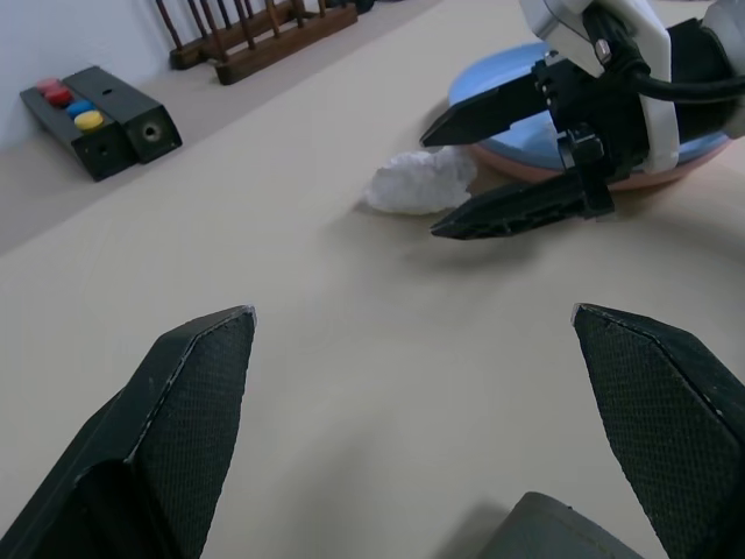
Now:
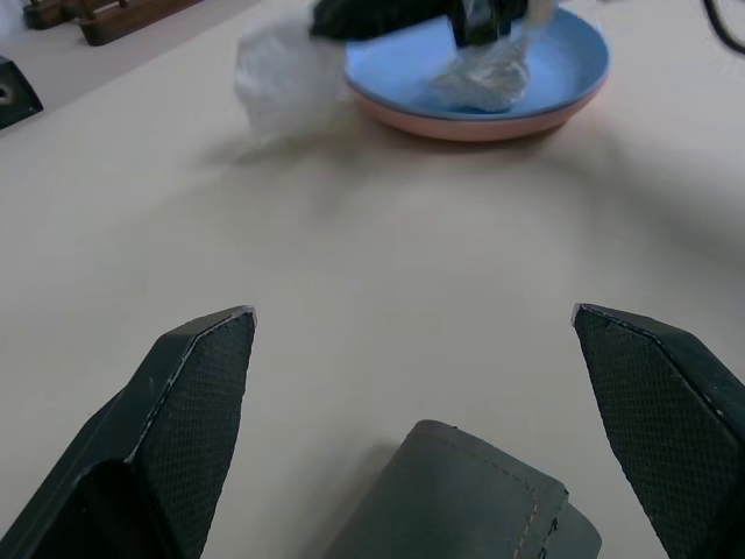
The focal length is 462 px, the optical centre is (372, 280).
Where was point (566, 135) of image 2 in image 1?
[683, 191]
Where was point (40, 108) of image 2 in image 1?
[180, 144]
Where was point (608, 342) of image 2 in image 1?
on the gripper
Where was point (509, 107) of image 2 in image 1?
hidden
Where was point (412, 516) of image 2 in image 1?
out of view
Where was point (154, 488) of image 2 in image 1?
on the gripper
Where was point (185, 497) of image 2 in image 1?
on the gripper
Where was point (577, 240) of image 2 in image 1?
[698, 311]
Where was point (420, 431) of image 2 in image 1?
[530, 504]
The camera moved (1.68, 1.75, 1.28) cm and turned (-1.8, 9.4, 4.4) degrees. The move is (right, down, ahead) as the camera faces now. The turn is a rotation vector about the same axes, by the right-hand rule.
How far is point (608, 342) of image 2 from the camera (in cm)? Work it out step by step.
Match in image 1: it moves with the camera, so can't triangulate
Depth: about 8.8 cm
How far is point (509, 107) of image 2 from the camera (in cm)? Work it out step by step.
Match in image 1: hidden, so can't triangulate
Depth: about 30.7 cm
